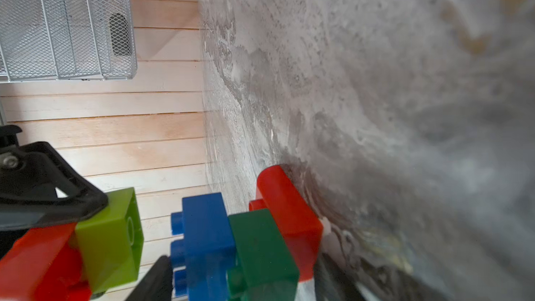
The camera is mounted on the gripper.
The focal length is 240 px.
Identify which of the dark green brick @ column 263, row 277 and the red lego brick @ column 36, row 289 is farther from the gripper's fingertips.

red lego brick

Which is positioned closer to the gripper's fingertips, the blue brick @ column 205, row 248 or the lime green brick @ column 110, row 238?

blue brick

